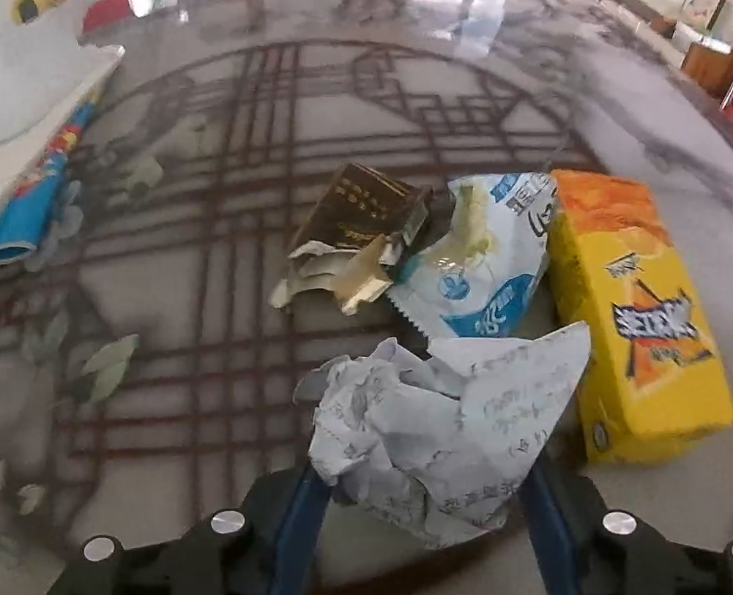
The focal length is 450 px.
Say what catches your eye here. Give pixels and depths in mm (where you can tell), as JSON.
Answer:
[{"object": "torn brown-gold packet", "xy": [351, 230], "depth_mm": 199}, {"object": "blue-and-white wrapper", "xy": [483, 266], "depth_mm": 170}, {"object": "crumpled white paper", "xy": [439, 427], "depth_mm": 95}, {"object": "patterned table", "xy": [205, 288], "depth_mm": 206}, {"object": "blue booklet", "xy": [26, 221]}, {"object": "yellow box", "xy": [637, 317], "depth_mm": 150}]

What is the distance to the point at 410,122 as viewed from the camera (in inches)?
11.07

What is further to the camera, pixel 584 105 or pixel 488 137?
pixel 584 105

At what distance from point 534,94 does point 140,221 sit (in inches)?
11.59

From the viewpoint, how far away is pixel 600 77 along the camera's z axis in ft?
1.127

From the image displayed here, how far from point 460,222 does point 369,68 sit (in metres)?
0.218

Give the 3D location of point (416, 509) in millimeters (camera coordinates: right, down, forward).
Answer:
(11, 51, 100)

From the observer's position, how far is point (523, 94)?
12.20 inches

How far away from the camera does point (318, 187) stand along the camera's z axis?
0.244m

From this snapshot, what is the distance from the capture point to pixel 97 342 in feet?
0.627

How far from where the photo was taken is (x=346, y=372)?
0.368 ft

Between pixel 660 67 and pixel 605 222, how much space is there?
380mm

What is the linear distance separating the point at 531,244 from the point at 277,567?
0.151m

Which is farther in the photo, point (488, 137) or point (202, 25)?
point (202, 25)

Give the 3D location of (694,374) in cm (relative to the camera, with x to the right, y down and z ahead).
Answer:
(12.2, 2.7, 13.4)

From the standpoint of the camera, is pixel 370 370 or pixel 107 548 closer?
pixel 107 548

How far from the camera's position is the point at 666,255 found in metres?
0.168

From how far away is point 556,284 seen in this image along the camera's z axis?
0.615 ft
